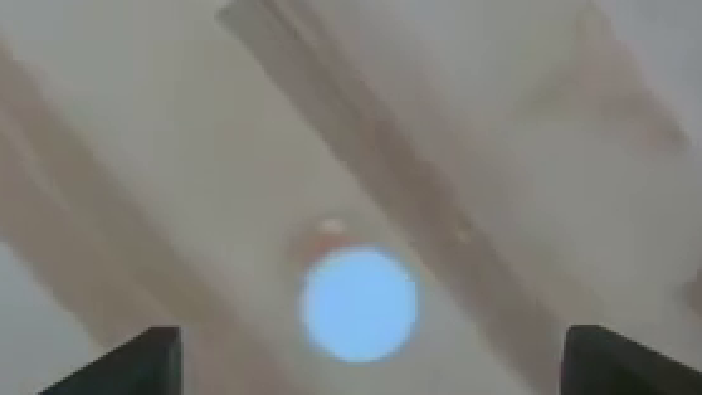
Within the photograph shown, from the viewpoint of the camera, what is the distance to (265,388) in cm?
25.9

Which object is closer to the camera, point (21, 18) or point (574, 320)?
point (21, 18)

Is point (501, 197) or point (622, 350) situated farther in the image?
point (501, 197)

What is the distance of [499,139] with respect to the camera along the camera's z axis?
0.26 m

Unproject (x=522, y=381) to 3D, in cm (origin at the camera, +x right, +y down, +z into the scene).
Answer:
(5.6, 6.1, 27.3)

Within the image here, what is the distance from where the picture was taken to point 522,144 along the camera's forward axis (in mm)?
259

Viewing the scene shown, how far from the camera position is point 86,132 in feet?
0.78

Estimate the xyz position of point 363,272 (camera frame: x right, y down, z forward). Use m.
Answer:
(0.004, 0.024, 0.258)

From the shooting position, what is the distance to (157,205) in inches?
9.61

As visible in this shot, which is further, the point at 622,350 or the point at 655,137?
the point at 655,137

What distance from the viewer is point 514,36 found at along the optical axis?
253mm

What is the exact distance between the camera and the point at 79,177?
0.24 meters

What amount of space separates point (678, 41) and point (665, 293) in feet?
0.27

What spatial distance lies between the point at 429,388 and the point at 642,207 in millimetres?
90

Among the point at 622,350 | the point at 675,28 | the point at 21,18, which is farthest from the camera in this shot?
the point at 675,28

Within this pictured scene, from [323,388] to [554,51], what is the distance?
0.421 ft

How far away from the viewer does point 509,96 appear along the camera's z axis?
0.26m

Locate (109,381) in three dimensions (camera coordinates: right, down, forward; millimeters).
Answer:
(-25, 19, 84)

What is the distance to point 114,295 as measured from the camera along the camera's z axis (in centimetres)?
24.6

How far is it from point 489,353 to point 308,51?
0.373ft

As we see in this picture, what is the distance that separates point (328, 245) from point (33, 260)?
0.295 ft

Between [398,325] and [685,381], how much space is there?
0.18m

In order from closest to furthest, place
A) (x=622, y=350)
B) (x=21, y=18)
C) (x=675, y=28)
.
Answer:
1. (x=622, y=350)
2. (x=21, y=18)
3. (x=675, y=28)
